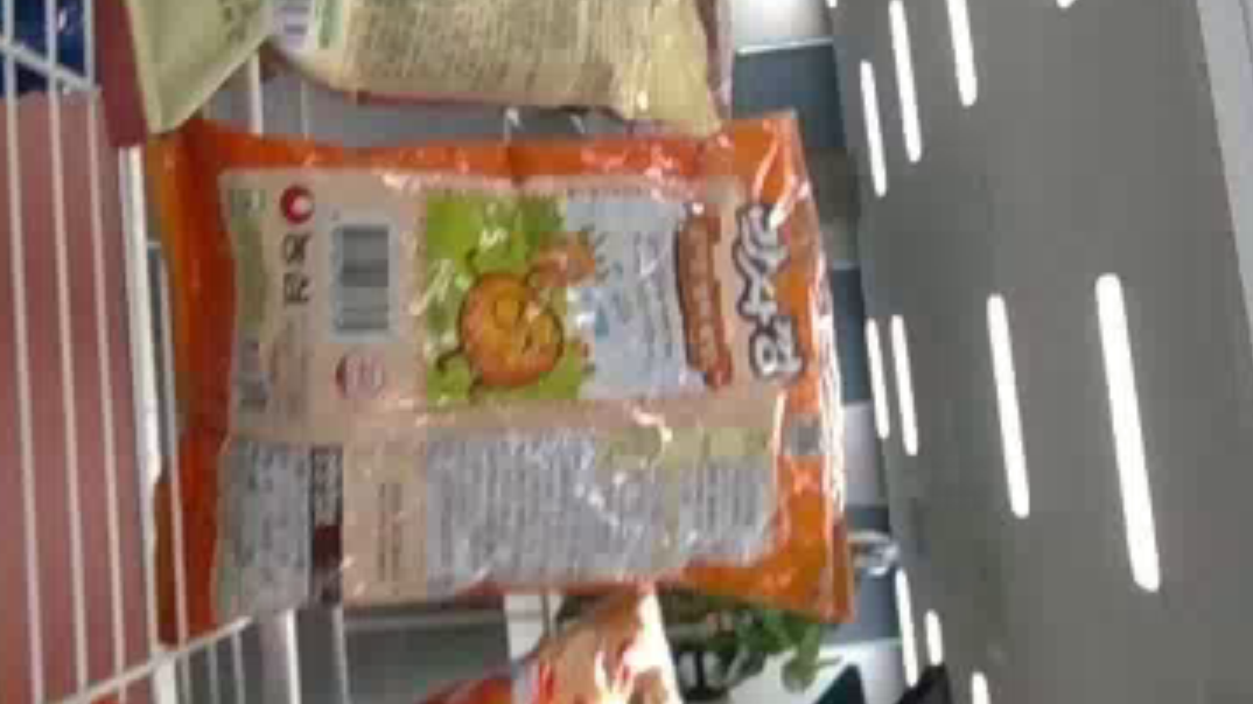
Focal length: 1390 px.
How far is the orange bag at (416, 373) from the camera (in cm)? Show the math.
Actual size ≈ 21.1 cm
Edge pixels: (181, 380), (835, 362)
Size in pixels = √((835 - 181)² + (380 - 362)²) = 654 px
Depth = focal length × actual size / size in pixels = 1390 × 21.1 / 654 = 44.8 cm
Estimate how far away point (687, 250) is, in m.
0.44
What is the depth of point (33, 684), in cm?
33.4
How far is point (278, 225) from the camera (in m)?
0.40
